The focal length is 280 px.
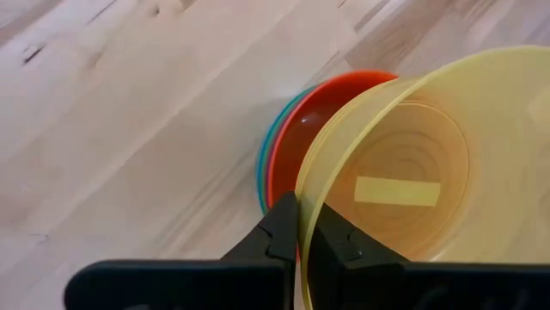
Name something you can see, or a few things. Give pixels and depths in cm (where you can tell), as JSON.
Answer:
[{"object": "yellow bowl", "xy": [412, 164], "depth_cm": 13.0}, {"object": "orange bowl", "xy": [331, 112]}]

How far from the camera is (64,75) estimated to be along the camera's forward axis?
0.158 metres

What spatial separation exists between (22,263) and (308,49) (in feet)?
0.733

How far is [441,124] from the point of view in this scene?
12.5 cm

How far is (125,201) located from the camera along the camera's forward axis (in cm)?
17.4

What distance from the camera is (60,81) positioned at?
6.20 inches

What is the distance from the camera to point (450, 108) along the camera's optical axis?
4.74 inches

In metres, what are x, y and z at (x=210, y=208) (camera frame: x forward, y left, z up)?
(0.190, 0.046, -0.035)

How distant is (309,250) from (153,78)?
146mm

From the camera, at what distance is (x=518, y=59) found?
0.340 ft

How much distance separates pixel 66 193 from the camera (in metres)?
0.164

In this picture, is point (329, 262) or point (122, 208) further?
point (122, 208)

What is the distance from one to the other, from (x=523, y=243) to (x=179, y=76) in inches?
8.30

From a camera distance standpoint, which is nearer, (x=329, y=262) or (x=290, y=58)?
(x=329, y=262)

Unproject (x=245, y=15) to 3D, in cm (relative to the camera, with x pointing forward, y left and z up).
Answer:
(18.5, 2.1, 9.4)

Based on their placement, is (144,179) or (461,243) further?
(144,179)

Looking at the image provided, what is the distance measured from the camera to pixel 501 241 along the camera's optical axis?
13.9 cm

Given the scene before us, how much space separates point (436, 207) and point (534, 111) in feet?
0.192
